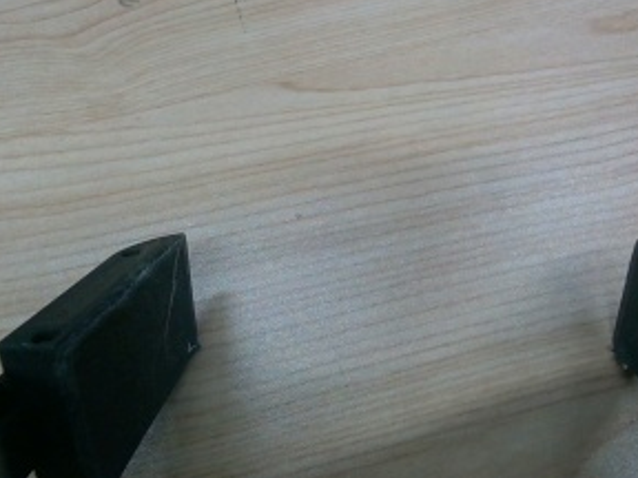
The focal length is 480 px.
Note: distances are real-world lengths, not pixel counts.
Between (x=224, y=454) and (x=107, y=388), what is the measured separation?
0.032 m

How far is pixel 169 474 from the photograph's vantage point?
0.294ft

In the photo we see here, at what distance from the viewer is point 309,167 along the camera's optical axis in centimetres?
11.8

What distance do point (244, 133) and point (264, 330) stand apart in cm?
5.2

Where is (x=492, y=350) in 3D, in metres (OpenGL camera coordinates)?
(0.035, -0.023, -0.094)

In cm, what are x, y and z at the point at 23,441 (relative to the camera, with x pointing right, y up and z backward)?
(-3.7, -2.5, -6.3)

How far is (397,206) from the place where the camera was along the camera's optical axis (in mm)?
111

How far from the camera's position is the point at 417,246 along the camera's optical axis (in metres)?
0.106

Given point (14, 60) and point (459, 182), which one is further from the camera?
point (14, 60)

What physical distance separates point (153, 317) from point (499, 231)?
7.4cm

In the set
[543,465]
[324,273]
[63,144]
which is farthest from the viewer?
[63,144]

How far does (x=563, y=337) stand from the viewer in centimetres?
9.4

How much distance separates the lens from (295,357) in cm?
9.7

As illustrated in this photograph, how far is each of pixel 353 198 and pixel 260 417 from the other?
0.052m

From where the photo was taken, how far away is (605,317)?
95 millimetres

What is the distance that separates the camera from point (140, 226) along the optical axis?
0.114 metres

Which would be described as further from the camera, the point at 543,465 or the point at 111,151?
the point at 111,151

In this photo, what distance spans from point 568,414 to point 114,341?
8.1 centimetres

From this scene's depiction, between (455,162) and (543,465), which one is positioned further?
(455,162)

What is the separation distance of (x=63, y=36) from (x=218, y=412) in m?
0.117

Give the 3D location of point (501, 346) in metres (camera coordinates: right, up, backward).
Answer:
(0.037, -0.022, -0.094)

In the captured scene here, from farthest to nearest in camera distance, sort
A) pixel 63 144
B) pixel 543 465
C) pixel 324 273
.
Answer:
1. pixel 63 144
2. pixel 324 273
3. pixel 543 465

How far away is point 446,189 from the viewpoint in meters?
0.112
